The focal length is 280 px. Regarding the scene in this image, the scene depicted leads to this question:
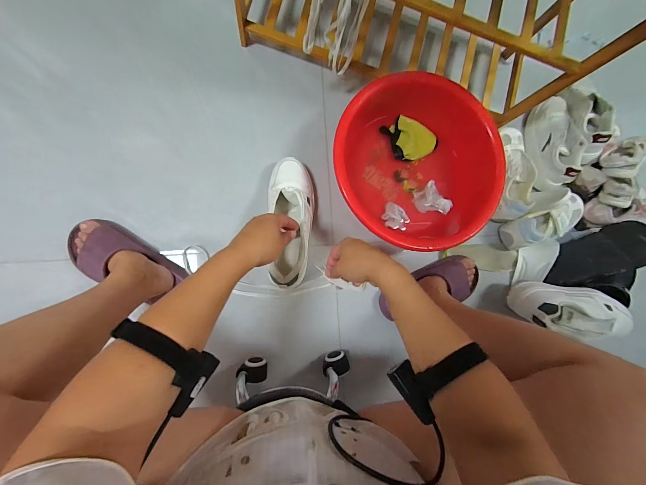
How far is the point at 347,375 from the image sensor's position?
66.9cm

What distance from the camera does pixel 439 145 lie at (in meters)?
0.721

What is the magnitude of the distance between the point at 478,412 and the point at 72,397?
13.97 inches

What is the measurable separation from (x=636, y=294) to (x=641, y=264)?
1.656 metres

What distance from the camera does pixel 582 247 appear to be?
2.299ft

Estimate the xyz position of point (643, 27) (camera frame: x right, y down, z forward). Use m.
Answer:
(0.504, -0.338, 0.446)

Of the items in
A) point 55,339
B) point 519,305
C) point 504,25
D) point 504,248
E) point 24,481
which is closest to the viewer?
point 24,481

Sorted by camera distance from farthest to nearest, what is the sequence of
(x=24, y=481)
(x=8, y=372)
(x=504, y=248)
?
(x=504, y=248) → (x=8, y=372) → (x=24, y=481)

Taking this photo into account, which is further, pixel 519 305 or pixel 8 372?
pixel 519 305

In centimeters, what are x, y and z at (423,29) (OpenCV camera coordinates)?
(25.1, -53.5, 71.2)

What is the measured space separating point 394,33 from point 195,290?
0.770m

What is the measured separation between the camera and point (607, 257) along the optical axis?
685 mm

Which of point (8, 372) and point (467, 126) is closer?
point (8, 372)

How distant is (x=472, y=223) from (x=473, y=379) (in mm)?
408

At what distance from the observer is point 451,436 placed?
290 mm

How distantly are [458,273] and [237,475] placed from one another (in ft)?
1.873

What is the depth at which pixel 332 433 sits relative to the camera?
323 millimetres

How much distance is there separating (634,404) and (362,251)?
0.341 m

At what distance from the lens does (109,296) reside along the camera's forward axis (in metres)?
0.454

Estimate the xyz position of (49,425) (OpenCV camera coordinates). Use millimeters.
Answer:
(-203, 135, 210)

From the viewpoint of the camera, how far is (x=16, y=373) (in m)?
0.302

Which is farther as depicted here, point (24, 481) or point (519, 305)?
point (519, 305)

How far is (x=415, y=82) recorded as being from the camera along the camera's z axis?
2.265ft
